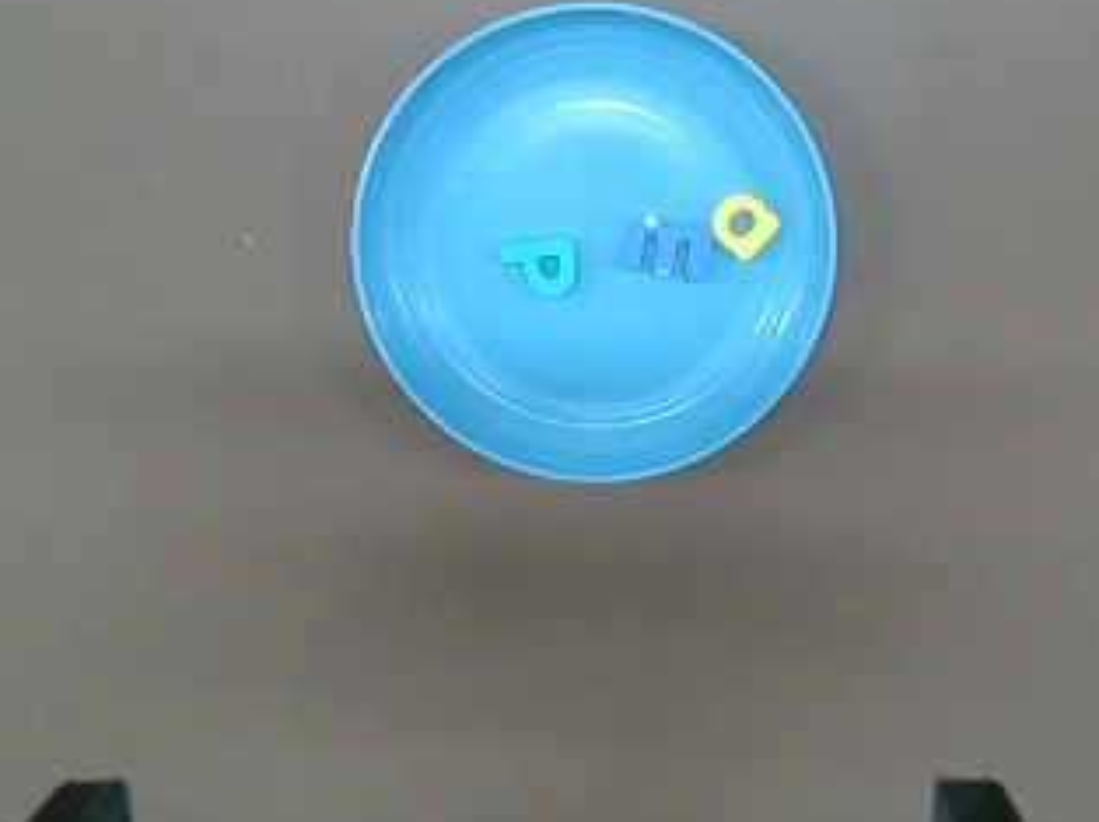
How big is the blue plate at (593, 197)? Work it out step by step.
Real span ~ 19.6 cm
Edge pixels: (355, 243), (834, 243)
Span in the image = 834 - 355 = 479 px
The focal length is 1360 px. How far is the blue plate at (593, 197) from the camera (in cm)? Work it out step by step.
Depth = focal length * real span / span in the image = 1360 * 19.6 / 479 = 55.6 cm
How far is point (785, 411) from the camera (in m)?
0.59
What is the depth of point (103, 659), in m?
0.61
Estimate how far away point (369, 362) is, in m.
0.59
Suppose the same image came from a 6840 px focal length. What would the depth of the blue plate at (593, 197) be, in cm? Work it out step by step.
Depth = focal length * real span / span in the image = 6840 * 19.6 / 479 = 279.9 cm
